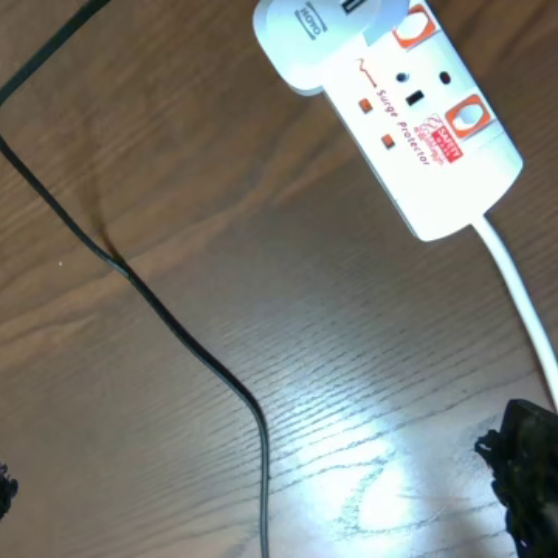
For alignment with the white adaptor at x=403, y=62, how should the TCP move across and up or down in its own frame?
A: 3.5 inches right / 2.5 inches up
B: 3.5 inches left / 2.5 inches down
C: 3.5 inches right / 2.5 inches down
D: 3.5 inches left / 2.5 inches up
A: 3.5 inches right / 2.5 inches up
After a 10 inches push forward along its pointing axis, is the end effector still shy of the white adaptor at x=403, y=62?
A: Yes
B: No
B: No
